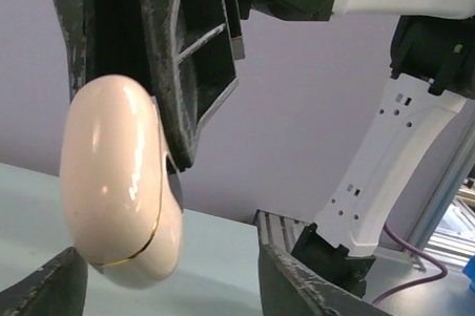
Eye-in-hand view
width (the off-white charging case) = 25 mm
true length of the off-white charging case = 52 mm
